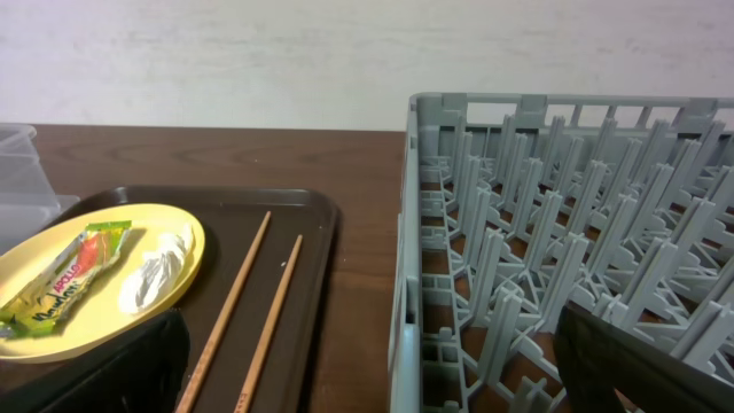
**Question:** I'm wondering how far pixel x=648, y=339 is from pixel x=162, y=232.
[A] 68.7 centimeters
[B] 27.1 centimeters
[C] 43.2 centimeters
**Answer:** C

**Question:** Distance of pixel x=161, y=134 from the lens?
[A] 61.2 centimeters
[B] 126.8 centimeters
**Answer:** A

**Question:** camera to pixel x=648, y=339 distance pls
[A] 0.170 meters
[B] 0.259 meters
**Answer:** B

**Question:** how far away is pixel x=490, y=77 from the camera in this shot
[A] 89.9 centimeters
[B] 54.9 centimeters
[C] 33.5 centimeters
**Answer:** B

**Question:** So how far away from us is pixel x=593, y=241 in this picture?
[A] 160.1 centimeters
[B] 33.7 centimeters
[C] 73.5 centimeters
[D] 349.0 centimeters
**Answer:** B

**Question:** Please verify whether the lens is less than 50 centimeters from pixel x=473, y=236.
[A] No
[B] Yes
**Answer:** B

